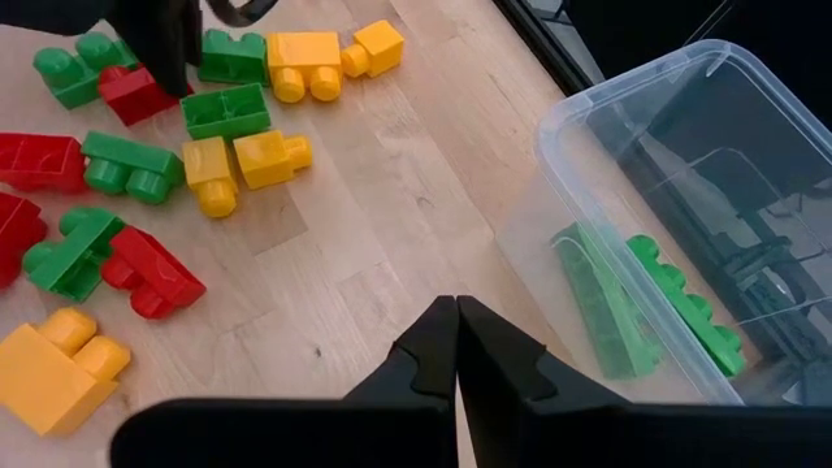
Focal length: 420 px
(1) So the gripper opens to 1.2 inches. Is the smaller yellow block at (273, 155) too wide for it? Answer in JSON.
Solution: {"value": true}
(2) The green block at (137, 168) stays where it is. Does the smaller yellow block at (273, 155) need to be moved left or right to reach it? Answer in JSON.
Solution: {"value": "left"}
